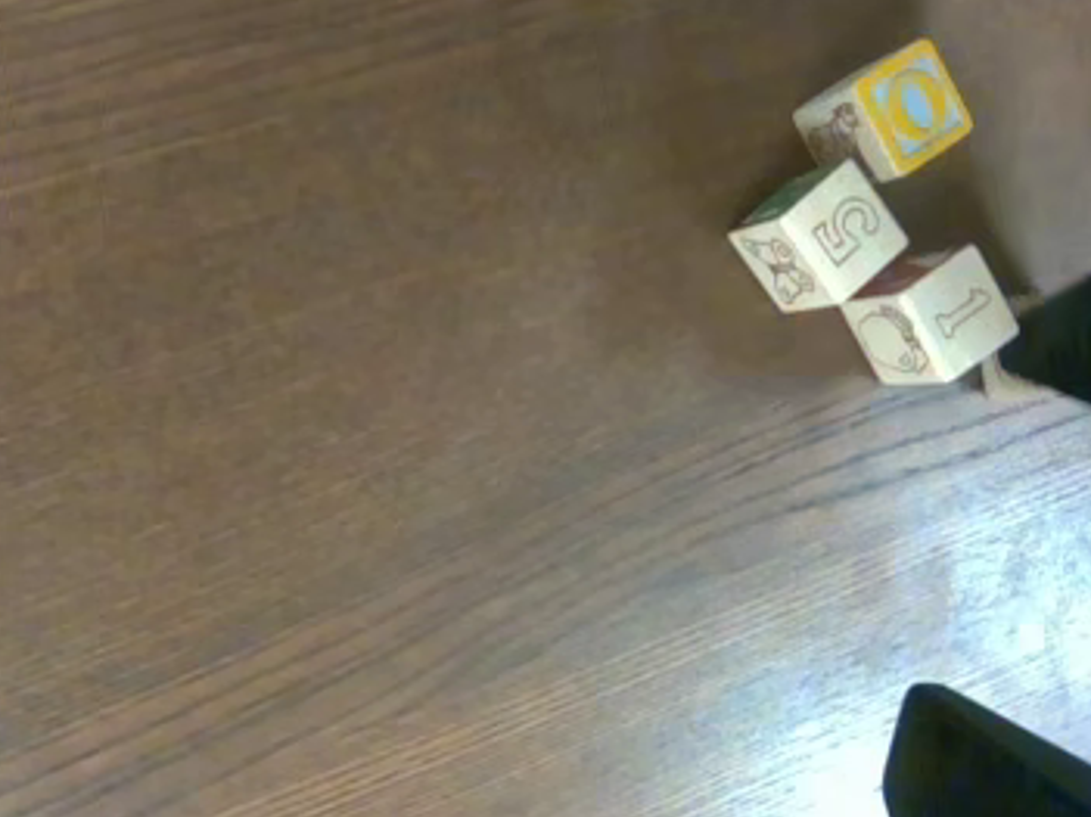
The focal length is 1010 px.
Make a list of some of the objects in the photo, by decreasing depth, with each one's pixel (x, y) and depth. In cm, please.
- white wooden block: [924, 321]; 28.8 cm
- white wooden block: [899, 113]; 28.7 cm
- white wooden block: [822, 237]; 28.1 cm

